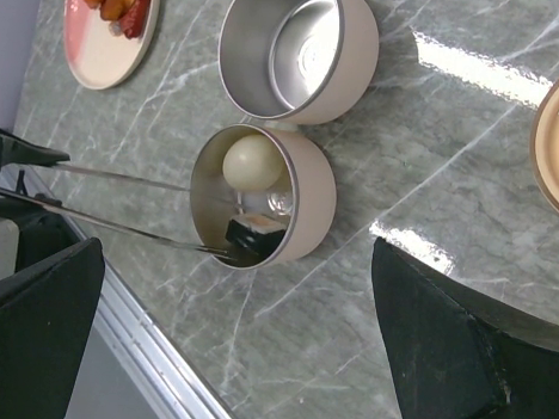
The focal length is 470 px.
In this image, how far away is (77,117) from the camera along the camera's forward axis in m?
0.648

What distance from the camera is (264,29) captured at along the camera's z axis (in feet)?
1.306

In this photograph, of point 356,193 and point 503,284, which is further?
point 356,193

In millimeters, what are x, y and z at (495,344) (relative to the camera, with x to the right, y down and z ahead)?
(34, 21, 76)

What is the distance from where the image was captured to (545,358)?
0.063 metres

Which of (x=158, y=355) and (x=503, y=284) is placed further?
(x=158, y=355)

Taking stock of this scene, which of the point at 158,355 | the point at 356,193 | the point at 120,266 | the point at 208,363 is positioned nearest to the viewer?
the point at 356,193

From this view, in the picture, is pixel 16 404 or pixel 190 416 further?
pixel 190 416

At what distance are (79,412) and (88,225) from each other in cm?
27.5

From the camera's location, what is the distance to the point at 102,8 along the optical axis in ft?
1.770

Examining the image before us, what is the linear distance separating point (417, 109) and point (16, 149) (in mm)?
282

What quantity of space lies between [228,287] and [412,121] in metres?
0.240

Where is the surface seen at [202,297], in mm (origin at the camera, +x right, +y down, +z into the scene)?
(-82, 93, 496)

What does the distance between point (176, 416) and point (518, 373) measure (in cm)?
52.7

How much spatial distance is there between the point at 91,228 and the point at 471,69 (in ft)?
1.679

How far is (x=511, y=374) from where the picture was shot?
0.233 ft

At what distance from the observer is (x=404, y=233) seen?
1.166ft

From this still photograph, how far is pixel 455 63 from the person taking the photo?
1.072ft

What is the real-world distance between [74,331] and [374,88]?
0.300m

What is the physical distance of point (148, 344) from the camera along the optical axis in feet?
1.825

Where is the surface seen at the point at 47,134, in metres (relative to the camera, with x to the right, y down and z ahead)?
(-0.363, -0.118, 0.706)

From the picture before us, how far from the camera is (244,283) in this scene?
458 mm

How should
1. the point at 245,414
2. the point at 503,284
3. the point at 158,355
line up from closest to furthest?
the point at 503,284
the point at 245,414
the point at 158,355
